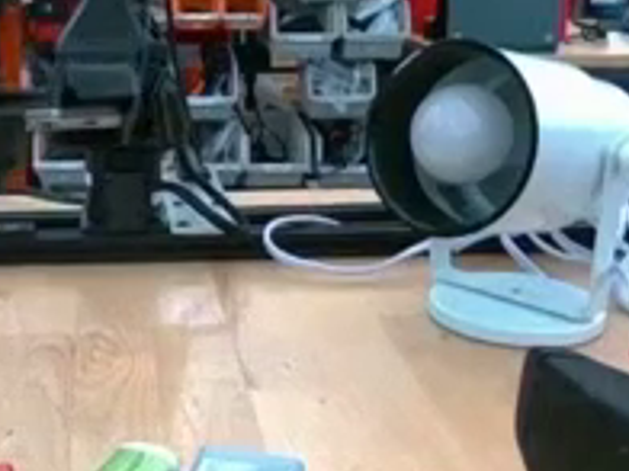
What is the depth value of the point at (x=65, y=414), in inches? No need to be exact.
It's 20in away.
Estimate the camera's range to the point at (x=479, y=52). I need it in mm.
593mm.
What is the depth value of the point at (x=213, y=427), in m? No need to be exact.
Depth: 0.51m.
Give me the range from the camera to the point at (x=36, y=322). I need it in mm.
The depth is 621mm.
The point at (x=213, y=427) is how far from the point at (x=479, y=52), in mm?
Roughly 252mm.
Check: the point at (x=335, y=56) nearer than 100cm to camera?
No.
